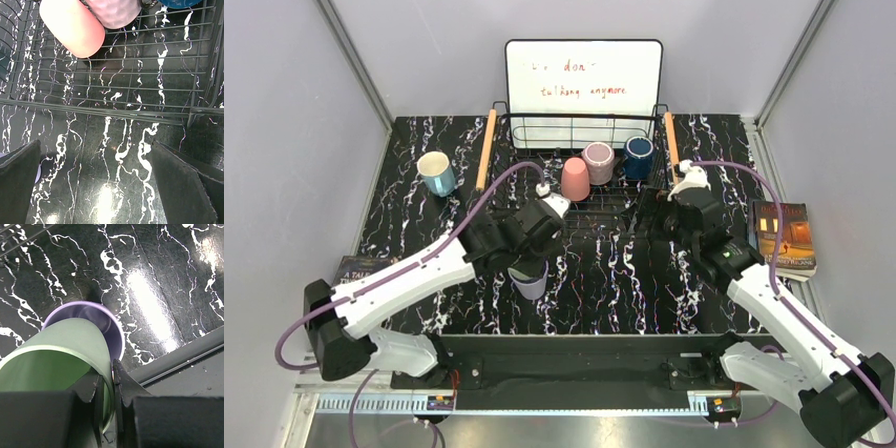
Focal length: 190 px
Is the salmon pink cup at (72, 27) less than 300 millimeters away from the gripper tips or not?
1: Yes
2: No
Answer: 1
